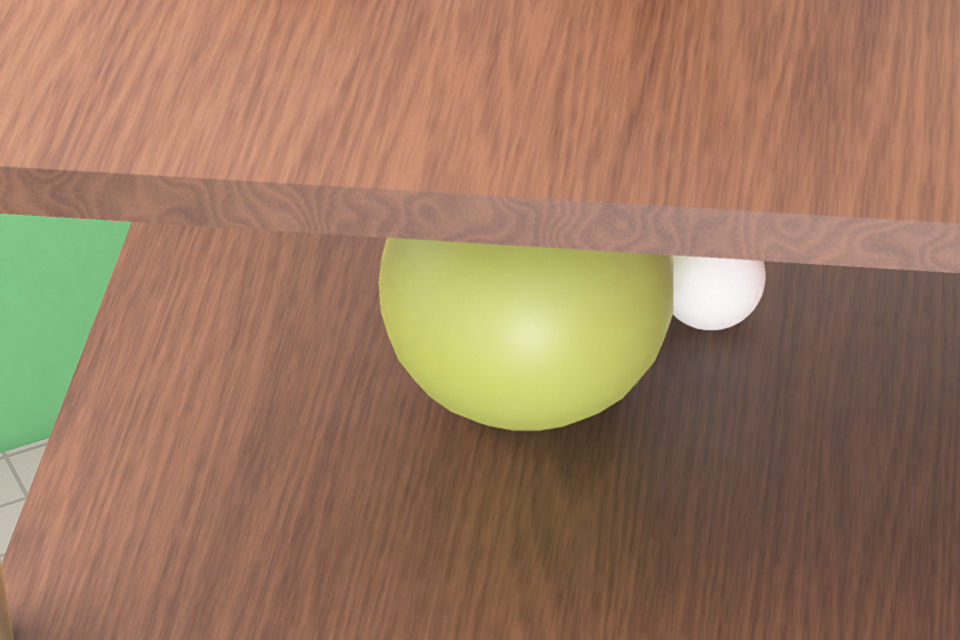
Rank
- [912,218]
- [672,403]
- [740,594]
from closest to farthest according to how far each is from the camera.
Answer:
[912,218] → [740,594] → [672,403]

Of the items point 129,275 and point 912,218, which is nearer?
point 912,218

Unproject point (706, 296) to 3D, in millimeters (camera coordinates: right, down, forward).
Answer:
(60, -6, 856)

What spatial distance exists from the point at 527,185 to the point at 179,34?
9.9cm

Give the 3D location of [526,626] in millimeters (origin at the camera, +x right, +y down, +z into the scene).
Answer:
(11, 74, 787)

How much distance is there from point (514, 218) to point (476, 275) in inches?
4.56

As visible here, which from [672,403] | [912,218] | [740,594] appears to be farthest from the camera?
[672,403]

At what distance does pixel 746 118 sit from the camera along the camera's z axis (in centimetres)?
70.1

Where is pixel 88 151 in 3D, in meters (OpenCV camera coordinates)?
(-0.084, -0.036, 0.700)

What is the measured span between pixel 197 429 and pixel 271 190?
17.1 cm

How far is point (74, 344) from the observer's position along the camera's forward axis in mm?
1296

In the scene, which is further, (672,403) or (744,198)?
(672,403)

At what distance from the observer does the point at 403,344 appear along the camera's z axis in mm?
820

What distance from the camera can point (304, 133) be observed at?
702 millimetres

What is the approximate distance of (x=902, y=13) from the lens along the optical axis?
731mm

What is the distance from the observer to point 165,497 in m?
0.828

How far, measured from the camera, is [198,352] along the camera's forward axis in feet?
2.867

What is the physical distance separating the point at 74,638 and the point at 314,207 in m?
0.155

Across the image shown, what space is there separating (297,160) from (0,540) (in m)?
0.603

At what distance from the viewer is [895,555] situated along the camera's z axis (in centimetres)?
80.2

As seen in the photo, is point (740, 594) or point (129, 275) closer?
point (740, 594)

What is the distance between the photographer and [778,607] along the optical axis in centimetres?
78.9

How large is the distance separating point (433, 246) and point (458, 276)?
11mm
